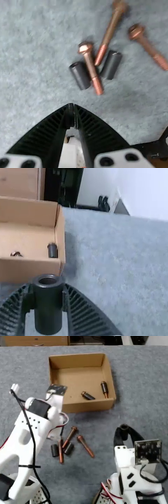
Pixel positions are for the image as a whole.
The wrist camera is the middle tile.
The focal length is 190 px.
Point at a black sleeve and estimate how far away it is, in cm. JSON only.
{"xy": [48, 303], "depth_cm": 12.2}
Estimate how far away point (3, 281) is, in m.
0.320
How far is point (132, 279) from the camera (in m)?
0.338
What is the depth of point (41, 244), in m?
0.380
